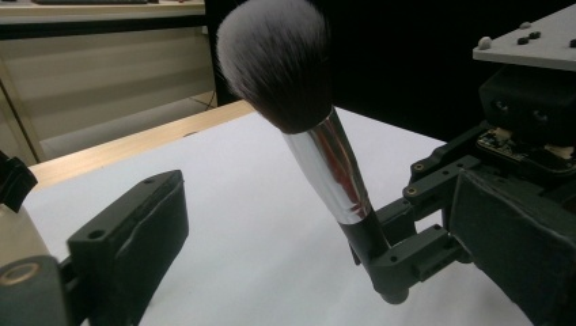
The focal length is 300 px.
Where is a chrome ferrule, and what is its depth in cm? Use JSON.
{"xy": [321, 148], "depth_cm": 9.8}
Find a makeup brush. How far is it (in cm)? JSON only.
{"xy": [272, 42], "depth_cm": 7.5}
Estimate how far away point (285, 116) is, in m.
0.088
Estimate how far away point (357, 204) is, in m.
0.115
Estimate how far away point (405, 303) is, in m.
0.233
